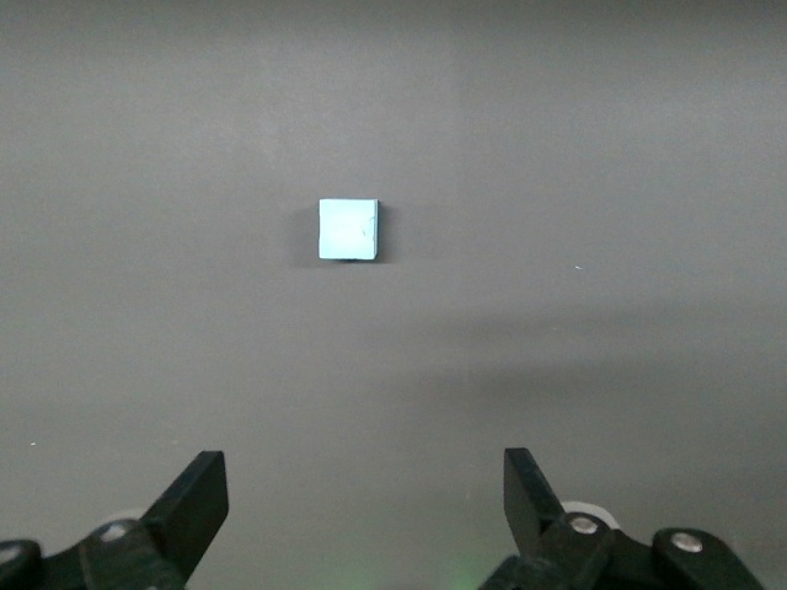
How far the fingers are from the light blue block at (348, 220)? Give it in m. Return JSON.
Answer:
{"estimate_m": 0.374}
